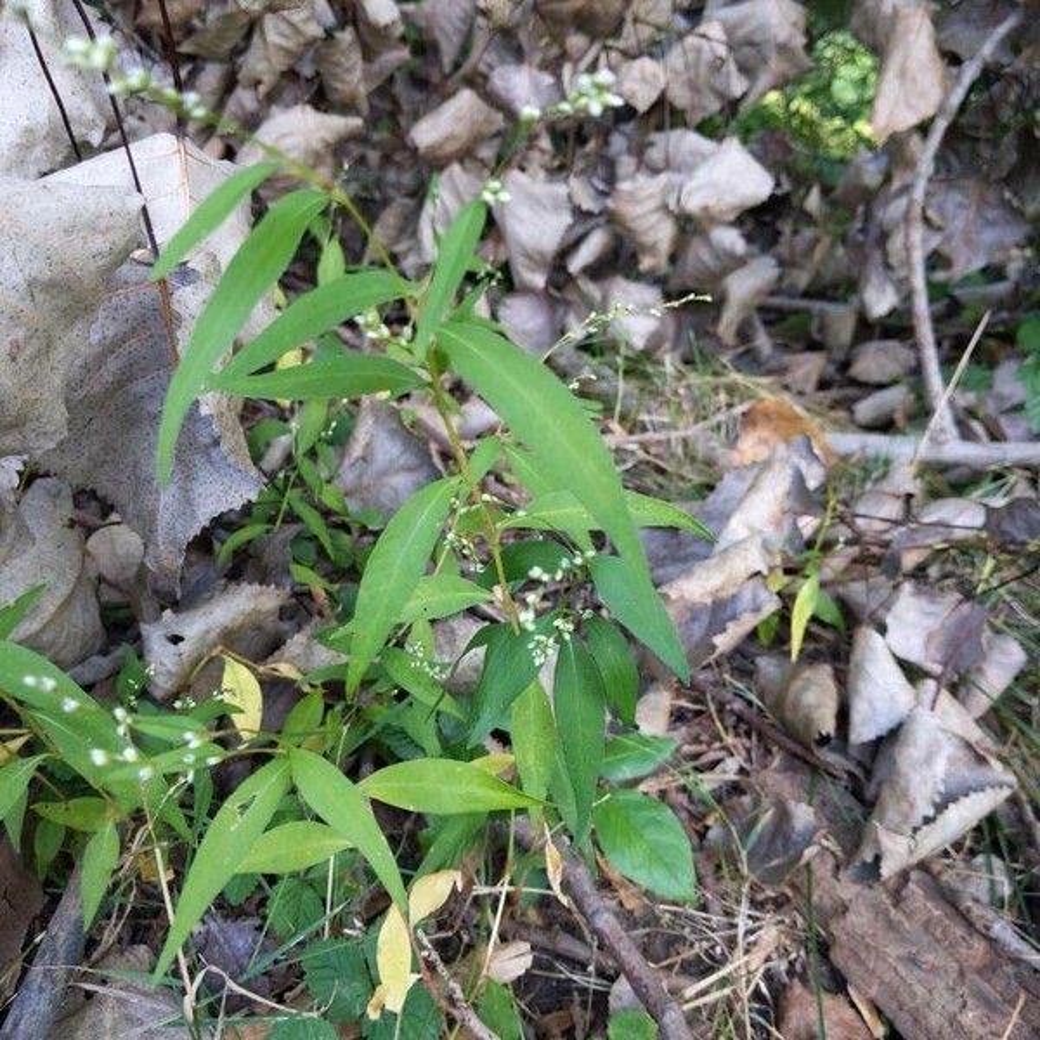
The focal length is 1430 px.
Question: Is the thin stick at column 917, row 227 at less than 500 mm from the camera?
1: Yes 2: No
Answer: 2

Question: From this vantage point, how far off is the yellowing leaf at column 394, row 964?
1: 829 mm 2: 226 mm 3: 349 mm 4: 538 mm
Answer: 4

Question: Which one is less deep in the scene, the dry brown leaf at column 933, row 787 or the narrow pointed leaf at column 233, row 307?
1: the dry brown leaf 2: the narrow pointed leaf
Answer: 2

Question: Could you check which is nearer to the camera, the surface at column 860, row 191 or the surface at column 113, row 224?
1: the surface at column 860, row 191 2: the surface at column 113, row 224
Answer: 2

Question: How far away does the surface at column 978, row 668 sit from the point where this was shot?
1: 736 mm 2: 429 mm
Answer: 1

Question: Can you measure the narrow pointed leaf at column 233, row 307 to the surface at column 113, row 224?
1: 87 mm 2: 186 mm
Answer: 2

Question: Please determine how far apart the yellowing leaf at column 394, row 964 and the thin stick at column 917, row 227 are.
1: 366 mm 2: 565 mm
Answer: 2

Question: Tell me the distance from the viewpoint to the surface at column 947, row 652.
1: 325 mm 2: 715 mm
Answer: 2

